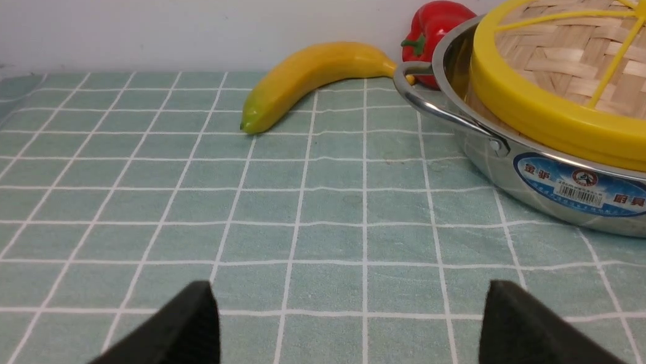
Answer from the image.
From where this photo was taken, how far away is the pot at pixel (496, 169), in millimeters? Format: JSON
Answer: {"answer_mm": 369}
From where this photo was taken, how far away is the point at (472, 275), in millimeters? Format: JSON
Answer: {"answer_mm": 330}
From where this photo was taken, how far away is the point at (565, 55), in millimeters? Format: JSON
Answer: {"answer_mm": 385}
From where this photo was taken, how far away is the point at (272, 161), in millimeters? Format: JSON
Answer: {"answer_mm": 436}
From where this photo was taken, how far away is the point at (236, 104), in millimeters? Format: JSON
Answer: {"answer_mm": 510}
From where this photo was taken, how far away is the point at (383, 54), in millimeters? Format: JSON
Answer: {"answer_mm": 541}
